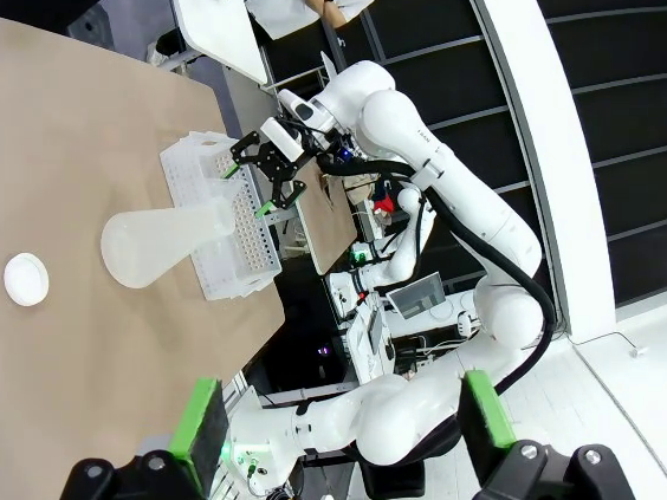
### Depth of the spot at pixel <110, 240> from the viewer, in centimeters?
50.4 cm

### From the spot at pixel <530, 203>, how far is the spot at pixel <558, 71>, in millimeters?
1482 mm

